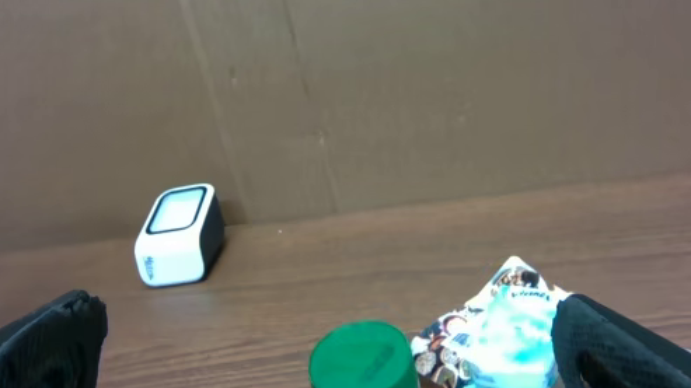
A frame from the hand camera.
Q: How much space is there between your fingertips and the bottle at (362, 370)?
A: 198 millimetres away.
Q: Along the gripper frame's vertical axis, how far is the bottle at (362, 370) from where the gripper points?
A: It's 159 millimetres down in the gripper's frame.
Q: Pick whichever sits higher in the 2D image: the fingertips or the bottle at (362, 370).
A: The fingertips are higher in the 2D image.
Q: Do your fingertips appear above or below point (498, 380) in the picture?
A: The fingertips appear above point (498, 380) in the picture.
